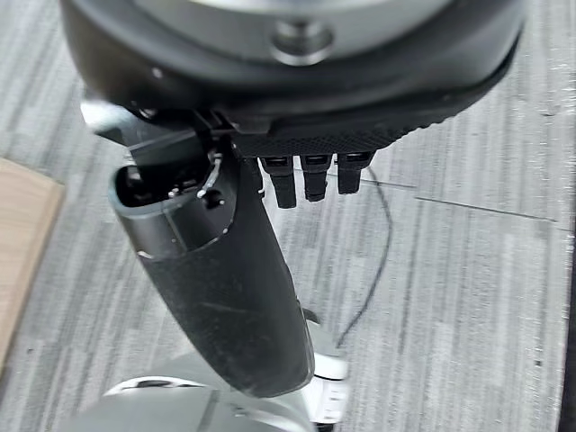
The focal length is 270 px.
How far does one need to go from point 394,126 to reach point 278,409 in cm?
20.3

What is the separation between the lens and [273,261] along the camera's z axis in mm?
87

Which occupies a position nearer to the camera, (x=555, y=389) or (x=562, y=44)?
(x=555, y=389)

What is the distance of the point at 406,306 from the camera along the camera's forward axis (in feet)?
1.667

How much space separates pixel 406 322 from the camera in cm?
50.3

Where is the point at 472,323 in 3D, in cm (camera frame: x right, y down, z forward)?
(33.9, 17.9, 49.6)

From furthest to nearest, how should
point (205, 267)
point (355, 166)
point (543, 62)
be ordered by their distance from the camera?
point (543, 62) → point (355, 166) → point (205, 267)

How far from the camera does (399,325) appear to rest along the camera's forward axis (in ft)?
1.650

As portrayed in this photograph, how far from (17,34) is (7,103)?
0.202 m

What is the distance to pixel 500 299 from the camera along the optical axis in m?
0.501

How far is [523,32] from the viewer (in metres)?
0.598

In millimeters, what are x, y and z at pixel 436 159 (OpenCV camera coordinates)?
(304, -135, 553)

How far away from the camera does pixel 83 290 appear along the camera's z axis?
0.537 metres

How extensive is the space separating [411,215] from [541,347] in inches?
12.78

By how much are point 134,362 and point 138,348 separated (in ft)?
0.081

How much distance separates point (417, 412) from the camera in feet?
1.568

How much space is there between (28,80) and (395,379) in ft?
3.404

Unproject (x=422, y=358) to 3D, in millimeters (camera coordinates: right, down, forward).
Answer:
(244, 241, 492)

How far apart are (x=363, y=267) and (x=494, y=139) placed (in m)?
0.379

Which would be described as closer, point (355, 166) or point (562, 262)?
point (355, 166)

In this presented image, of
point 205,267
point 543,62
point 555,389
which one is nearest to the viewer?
point 205,267

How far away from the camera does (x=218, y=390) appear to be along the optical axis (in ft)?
0.666

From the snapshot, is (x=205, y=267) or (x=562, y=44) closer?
(x=205, y=267)
